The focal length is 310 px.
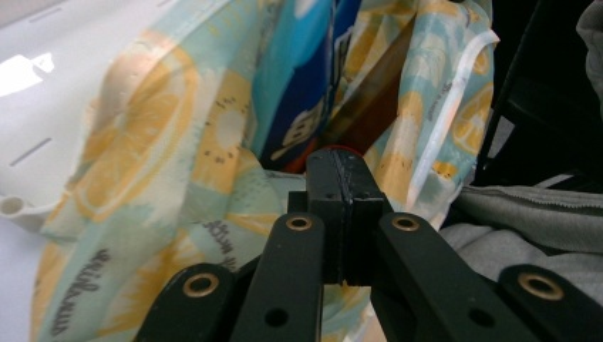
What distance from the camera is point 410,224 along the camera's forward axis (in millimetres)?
78

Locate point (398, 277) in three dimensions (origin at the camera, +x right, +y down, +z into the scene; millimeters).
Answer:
(20, 22, 64)

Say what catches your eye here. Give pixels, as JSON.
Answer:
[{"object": "patterned bag", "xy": [177, 177]}]

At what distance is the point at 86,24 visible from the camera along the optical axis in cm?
33.2

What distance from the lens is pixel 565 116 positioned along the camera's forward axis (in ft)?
1.369

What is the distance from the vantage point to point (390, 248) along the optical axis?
69 millimetres

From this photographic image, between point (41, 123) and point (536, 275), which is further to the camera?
point (41, 123)

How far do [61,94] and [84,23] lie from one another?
99 mm

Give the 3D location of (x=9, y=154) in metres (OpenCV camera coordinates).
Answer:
(-0.241, -0.013, 0.252)

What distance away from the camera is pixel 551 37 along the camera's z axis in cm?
44.0

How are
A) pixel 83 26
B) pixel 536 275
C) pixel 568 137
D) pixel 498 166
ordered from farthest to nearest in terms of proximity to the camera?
pixel 498 166
pixel 568 137
pixel 83 26
pixel 536 275

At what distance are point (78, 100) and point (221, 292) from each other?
318 mm

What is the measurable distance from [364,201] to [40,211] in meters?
0.235

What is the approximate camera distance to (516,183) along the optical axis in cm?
50.1

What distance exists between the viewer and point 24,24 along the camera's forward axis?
309 millimetres

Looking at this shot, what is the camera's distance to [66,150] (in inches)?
10.53

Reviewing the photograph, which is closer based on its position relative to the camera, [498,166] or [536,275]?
[536,275]

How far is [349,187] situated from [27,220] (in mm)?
242
